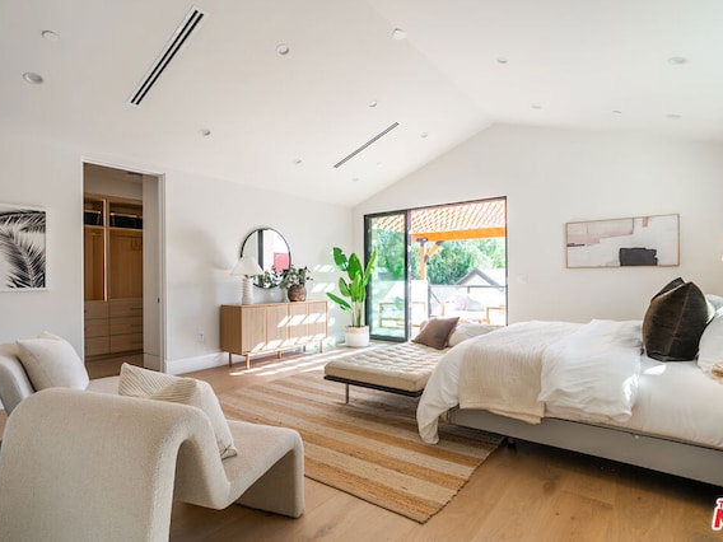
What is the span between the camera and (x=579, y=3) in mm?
2319

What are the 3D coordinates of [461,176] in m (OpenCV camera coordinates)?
(1.51, -1.43, 6.06)

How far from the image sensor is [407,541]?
5.97 ft

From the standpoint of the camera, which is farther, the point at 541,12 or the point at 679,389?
the point at 541,12

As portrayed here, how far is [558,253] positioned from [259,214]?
4141mm

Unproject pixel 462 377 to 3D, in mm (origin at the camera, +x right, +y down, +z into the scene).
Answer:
(686, 719, 2723)

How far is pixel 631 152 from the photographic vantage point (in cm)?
464

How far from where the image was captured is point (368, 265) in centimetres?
674

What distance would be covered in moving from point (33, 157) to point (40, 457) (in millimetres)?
3761

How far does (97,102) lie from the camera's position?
3635mm

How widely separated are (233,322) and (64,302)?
5.86 ft

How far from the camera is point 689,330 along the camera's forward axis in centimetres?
236

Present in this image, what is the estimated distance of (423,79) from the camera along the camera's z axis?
430 centimetres

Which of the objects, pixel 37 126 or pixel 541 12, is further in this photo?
pixel 37 126

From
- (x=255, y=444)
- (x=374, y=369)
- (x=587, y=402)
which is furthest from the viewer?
(x=374, y=369)

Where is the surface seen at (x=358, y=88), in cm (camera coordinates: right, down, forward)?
(-3, -192, 424)

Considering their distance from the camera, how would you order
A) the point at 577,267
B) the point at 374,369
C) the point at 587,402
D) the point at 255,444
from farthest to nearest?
the point at 577,267
the point at 374,369
the point at 587,402
the point at 255,444

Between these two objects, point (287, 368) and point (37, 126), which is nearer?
point (37, 126)

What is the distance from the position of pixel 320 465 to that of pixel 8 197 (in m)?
3.78

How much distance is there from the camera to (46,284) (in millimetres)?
4010

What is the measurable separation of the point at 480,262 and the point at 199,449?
268 inches

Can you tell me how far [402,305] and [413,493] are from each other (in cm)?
477

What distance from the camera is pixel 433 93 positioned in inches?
180
